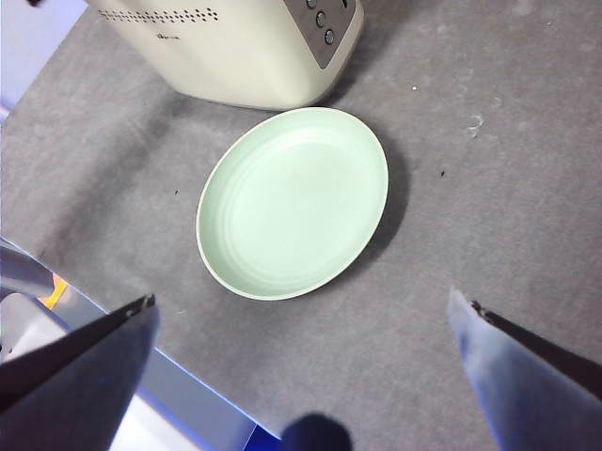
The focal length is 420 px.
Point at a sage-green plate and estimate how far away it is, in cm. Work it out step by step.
Position in the image: (292, 206)
Opposite edges: (216, 279), (368, 128)
Apparent size = √((368 − 216)² + (279 − 128)²) = 214 px
True size ≈ 19.7 cm
Depth = focal length × true size / apparent size = 420 × 19.7 / 214 = 38.7 cm
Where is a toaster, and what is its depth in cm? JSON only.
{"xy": [256, 54], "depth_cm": 37.8}
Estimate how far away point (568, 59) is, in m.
0.36
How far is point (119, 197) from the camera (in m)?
0.54
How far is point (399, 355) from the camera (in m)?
0.32
